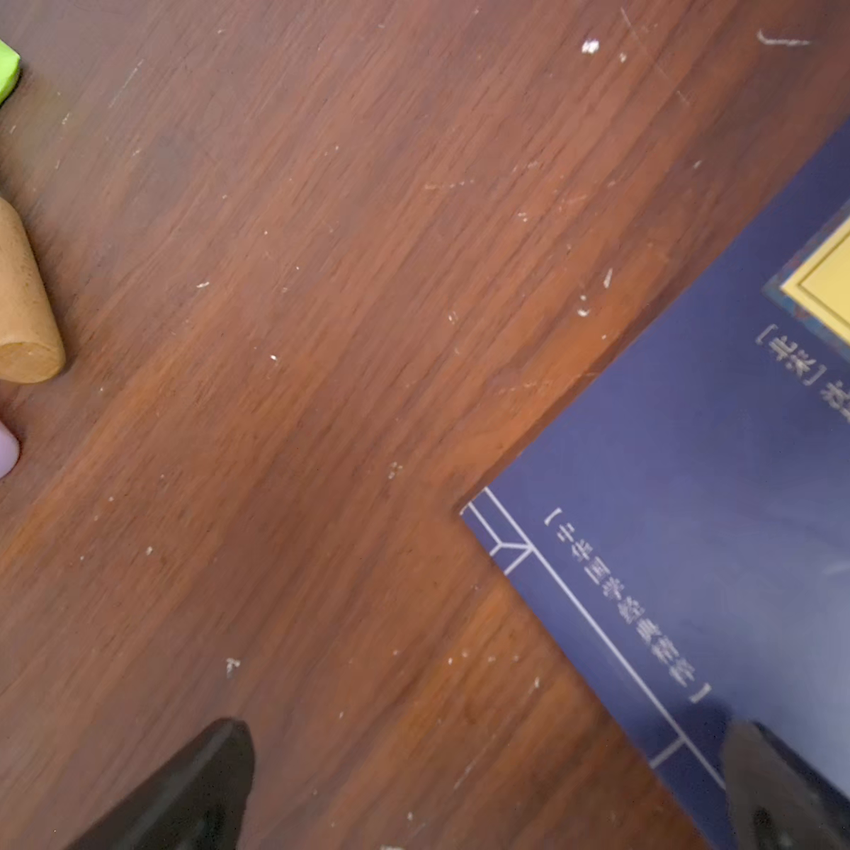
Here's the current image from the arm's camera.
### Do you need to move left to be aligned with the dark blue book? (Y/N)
N

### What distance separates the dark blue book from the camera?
It's about 10.0 cm away.

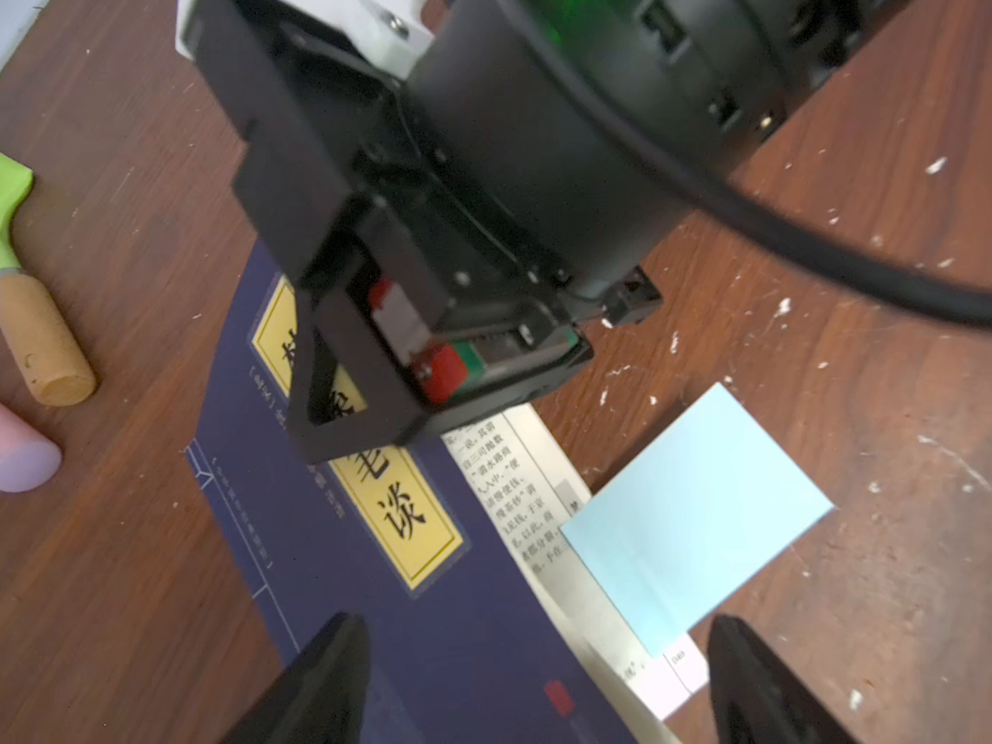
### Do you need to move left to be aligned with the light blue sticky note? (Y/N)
N

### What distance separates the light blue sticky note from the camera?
It's about 17.7 cm away.

